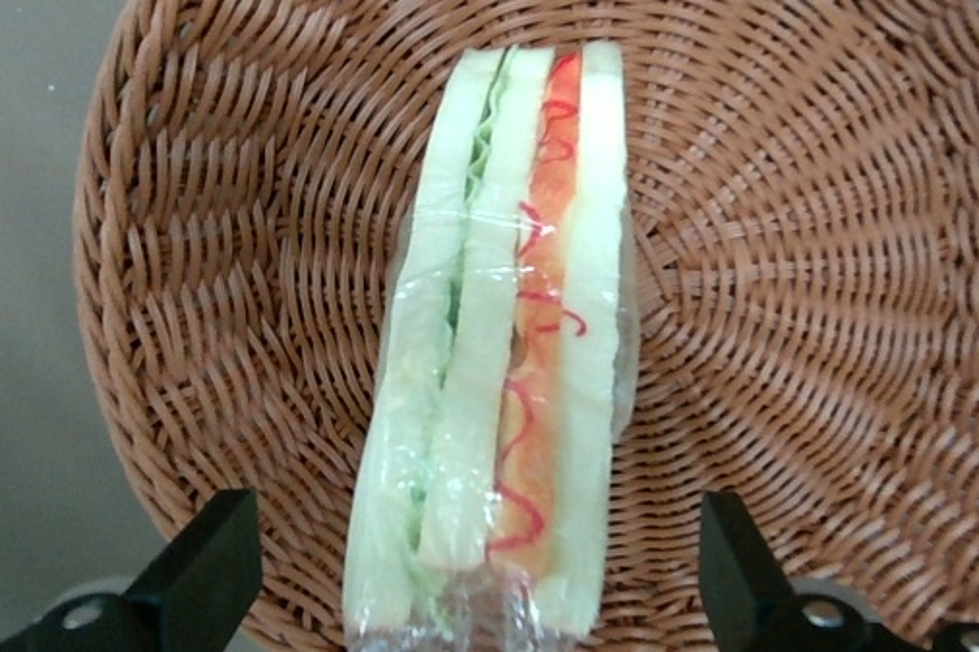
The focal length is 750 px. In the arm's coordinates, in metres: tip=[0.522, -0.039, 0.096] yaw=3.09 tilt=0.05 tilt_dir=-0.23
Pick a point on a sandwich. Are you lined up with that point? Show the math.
Sandwich: pixel (498, 387)
Where the gripper would land: (485, 503)
Gap right in the image ≈ 0.003 m
Gap up in the image ≈ 0.029 m
Image right, in the arm's axes = (cos(yaw), sin(yaw)) = (cos(3.09), sin(3.09)) = (-0.999, 0.052)
Image up, in the arm's axes = (-sin(yaw), cos(yaw)) = (-0.052, -0.999)
Move = gap right × image right + gap up × image up = 0.003 × (-0.999, 0.052) + 0.029 × (-0.052, -0.999) = (-0.005, -0.029) m
New position = tip + move = (0.522, -0.039) + (-0.005, -0.029) = (0.517, -0.068) m
Length of the move = √((-0.005)² + (-0.029)²) = 0.029 m
Lined up (within 0.02 m)? 0.029 ≥ 0.02, so no
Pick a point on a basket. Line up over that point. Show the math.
Basket: pixel (883, 177)
Where the gripper would land: (485, 503)
Gap right in the image ≈ 0.112 m
Gap up in the image ≈ 0.067 m
Image right, in the arm's axes = (cos(yaw), sin(yaw)) = (cos(3.09), sin(3.09)) = (-0.999, 0.052)
Image up, in the arm's axes = (-sin(yaw), cos(yaw)) = (-0.052, -0.999)
Move = gap right × image right + gap up × image up = 0.112 × (-0.999, 0.052) + 0.067 × (-0.052, -0.999) = (-0.115, -0.061) m
New position = tip + move = (0.522, -0.039) + (-0.115, -0.061) = (0.407, -0.100) m
Length of the move = √((-0.115)² + (-0.061)²) = 0.130 m
Lined up before moving (within 0.02 m)? 0.130 ≥ 0.02, so no
